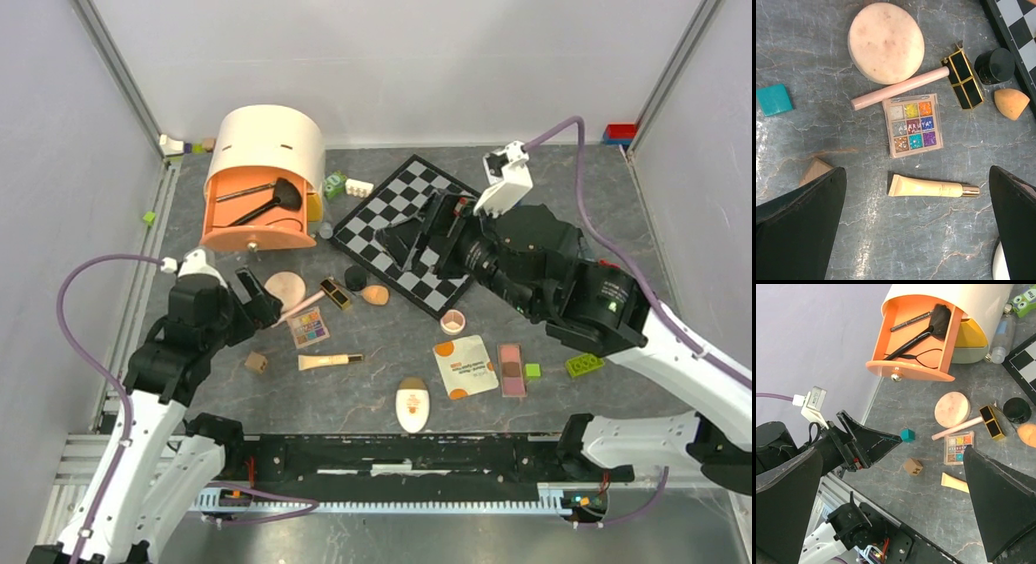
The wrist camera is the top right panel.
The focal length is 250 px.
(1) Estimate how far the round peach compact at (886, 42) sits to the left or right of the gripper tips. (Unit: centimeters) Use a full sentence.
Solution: The horizontal offset in the image from the tool tip to the round peach compact at (886, 42) is 3.4 cm to the left.
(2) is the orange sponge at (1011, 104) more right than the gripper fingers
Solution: Yes
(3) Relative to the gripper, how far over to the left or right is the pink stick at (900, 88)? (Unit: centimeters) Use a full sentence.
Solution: The left-right offset of the pink stick at (900, 88) with respect to the end effector is 2.0 cm to the left.
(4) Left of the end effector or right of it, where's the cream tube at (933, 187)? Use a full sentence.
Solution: To bring the tool in line with the cream tube at (933, 187), nudge it right.
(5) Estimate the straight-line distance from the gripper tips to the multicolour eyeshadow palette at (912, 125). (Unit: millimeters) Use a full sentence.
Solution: The gap from the gripper tips to the multicolour eyeshadow palette at (912, 125) is around 162 mm.
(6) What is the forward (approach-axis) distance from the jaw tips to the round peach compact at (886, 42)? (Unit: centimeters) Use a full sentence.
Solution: Moving straight along its axis, the tool tip reaches the level of the round peach compact at (886, 42) after 18.6 cm.
